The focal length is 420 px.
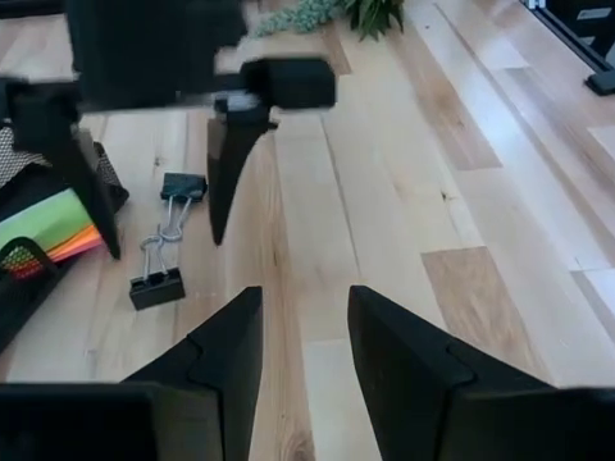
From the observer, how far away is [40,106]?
6.77 inches

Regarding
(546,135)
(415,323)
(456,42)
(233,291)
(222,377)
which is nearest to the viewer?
(222,377)

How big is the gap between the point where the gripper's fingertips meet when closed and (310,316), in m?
0.152

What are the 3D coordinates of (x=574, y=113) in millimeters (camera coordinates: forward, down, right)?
(391, -104, 237)

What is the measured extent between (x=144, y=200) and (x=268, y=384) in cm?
17.8

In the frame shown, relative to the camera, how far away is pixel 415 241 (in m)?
0.297

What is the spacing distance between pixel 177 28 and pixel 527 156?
0.310 m

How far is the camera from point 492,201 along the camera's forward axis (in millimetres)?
322

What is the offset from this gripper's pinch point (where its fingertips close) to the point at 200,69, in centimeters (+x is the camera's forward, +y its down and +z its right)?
(3.8, -7.8, -3.9)

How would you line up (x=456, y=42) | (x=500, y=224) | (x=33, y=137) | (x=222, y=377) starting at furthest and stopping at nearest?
(x=456, y=42) → (x=500, y=224) → (x=33, y=137) → (x=222, y=377)

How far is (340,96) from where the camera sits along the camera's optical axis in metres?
0.407

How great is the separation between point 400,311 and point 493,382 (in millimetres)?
30

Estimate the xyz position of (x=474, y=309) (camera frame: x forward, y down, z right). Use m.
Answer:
(0.264, 0.049, 0.102)

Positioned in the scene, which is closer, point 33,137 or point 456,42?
point 33,137

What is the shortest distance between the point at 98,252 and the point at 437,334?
0.271 m

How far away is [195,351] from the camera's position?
0.222ft

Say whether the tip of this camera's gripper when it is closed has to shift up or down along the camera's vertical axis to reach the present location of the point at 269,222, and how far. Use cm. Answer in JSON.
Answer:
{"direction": "up", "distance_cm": 2.6}

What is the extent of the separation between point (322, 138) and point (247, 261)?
14.2 cm

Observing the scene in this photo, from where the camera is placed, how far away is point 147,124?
0.379m

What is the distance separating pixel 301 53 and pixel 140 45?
354 millimetres

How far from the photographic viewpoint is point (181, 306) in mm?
261

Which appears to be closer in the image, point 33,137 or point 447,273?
point 33,137

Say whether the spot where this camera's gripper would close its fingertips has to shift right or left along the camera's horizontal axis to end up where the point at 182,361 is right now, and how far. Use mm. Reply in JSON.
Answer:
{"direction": "left", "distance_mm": 20}

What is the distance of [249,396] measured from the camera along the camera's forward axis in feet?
0.261

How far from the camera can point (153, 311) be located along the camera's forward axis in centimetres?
25.8

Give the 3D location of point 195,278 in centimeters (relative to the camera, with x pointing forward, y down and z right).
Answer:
(27.4, 3.2, -7.6)

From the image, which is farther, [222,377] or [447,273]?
[447,273]
